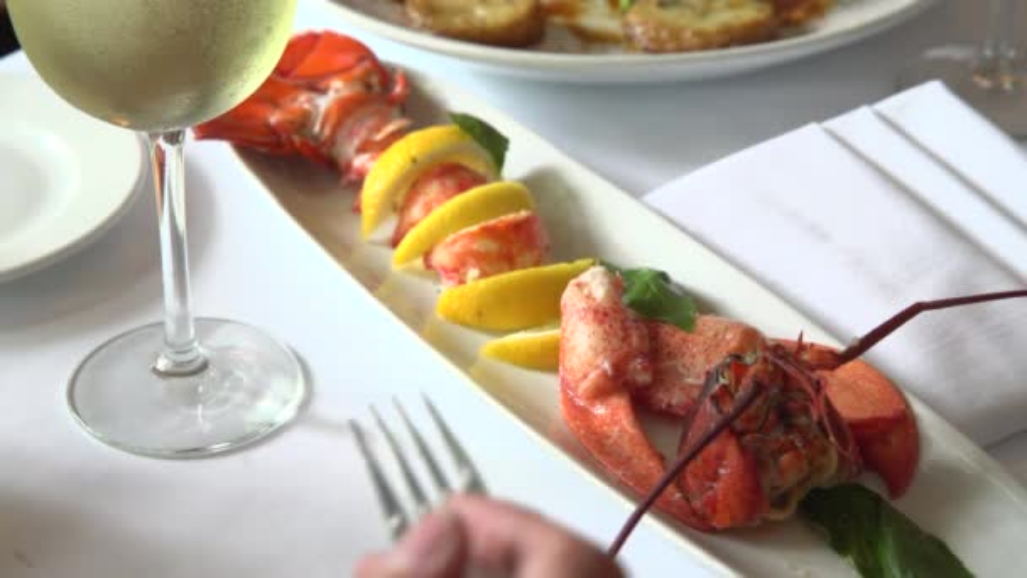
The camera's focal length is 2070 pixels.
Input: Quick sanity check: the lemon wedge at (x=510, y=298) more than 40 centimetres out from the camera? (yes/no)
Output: yes
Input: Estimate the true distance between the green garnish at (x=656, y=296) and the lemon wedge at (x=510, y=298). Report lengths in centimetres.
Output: My estimate is 7.0 centimetres.
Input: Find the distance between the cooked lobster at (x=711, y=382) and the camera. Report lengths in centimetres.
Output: Somewhere near 81.7 centimetres.
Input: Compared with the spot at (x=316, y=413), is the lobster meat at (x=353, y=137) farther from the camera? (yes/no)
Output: yes
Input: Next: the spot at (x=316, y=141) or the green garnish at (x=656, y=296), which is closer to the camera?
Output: Should be the green garnish at (x=656, y=296).
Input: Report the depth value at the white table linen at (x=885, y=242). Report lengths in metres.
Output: I'd say 0.997 metres.
